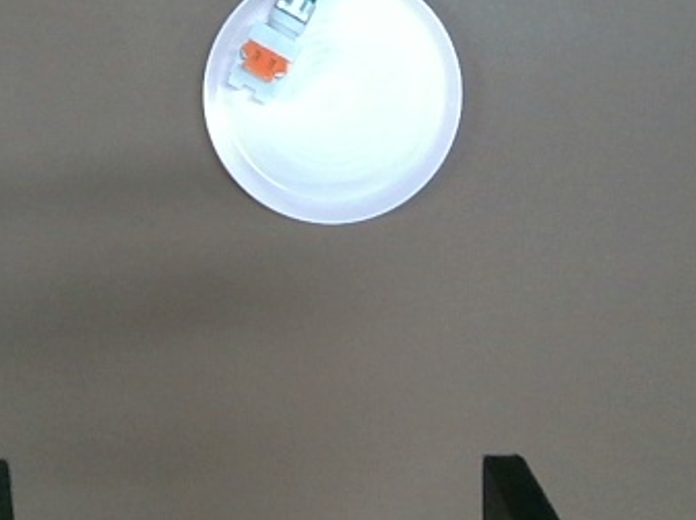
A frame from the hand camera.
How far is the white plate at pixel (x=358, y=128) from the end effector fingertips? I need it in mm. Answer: roughly 439 mm
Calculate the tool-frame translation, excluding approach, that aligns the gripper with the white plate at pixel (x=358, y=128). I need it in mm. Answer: right: 57 mm and up: 50 mm
